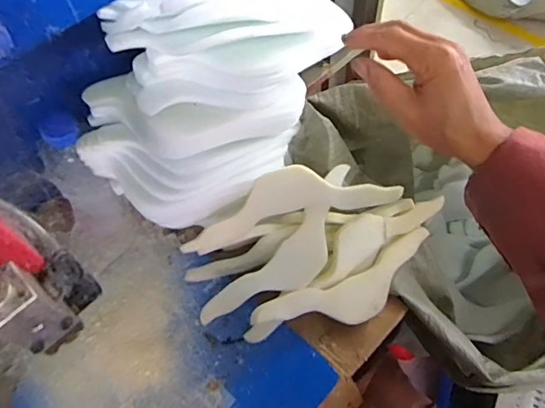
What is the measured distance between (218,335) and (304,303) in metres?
0.119

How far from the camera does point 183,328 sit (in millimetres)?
600

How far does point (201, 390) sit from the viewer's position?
56.1 cm

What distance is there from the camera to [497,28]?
1.753 meters

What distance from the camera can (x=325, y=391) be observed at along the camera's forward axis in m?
0.552

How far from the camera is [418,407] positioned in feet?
2.010

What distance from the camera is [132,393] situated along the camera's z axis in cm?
56.0

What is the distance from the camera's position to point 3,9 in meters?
0.403

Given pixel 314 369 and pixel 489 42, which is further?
pixel 489 42

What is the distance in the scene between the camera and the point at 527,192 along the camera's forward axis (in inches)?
13.97

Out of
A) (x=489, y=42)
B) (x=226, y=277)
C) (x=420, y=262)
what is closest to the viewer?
(x=226, y=277)

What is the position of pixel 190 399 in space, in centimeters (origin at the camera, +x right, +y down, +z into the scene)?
(-9.7, 23.2, 55.7)

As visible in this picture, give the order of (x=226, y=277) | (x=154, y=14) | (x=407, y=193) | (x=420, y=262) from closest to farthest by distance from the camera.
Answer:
(x=154, y=14) < (x=226, y=277) < (x=420, y=262) < (x=407, y=193)

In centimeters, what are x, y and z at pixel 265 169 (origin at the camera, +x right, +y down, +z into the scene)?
(-0.8, -4.3, 58.0)

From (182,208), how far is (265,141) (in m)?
0.127

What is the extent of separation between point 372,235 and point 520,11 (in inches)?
61.00

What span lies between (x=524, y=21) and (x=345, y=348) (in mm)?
1677

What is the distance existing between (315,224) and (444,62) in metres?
0.269

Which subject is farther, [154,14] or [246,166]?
[246,166]

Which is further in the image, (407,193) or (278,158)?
(407,193)

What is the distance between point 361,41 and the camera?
0.375 metres

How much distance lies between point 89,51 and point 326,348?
0.484m

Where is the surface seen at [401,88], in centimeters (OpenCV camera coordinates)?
(10.3, -9.2, 36.4)
